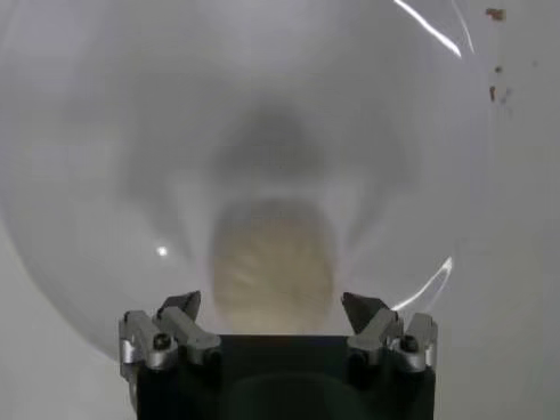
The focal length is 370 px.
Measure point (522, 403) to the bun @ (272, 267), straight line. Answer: approx. 24.8 cm
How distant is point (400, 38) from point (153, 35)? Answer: approx. 16.5 cm
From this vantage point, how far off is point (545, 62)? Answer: approx. 29.4 cm
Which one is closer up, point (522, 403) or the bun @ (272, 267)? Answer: the bun @ (272, 267)
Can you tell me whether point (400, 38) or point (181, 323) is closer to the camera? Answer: point (181, 323)
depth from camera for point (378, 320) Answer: approx. 17.4 cm
